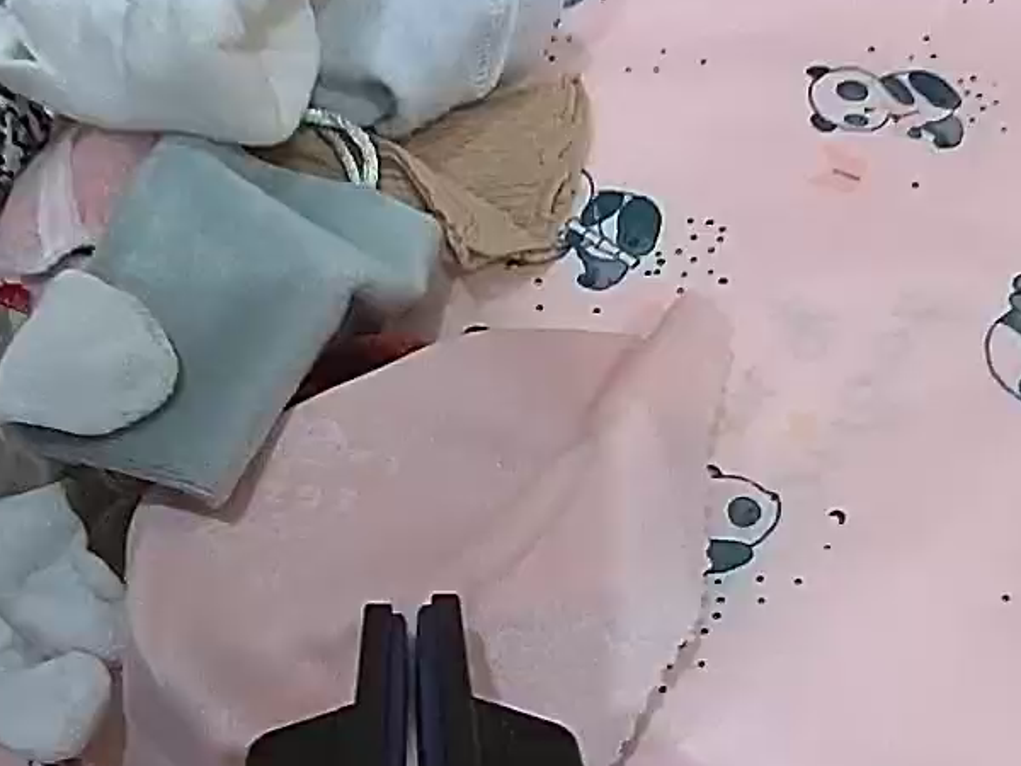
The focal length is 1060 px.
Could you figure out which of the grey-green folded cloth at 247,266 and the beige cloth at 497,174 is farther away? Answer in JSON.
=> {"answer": "beige cloth"}
